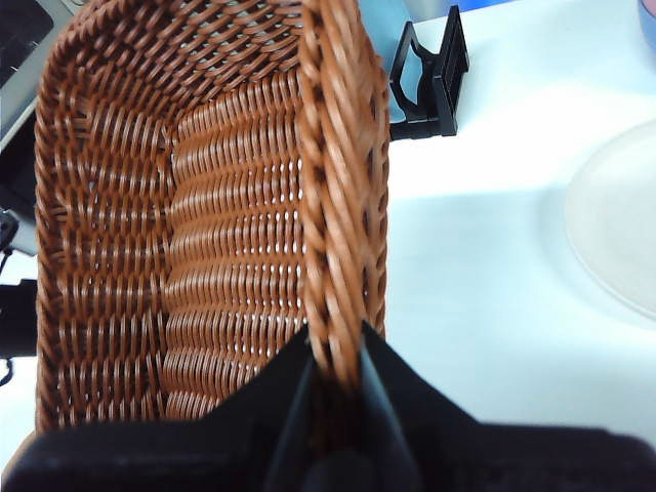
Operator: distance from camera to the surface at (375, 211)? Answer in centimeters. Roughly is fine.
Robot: 14 centimeters.
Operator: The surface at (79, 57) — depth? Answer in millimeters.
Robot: 232 millimeters.
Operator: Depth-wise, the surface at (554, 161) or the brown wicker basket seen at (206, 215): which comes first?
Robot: The brown wicker basket seen at (206, 215).
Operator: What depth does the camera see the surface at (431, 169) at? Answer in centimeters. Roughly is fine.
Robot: 51 centimeters.
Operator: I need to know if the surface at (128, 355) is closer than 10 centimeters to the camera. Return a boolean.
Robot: False
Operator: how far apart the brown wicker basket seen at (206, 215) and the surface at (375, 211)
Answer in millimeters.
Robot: 137 millimeters.
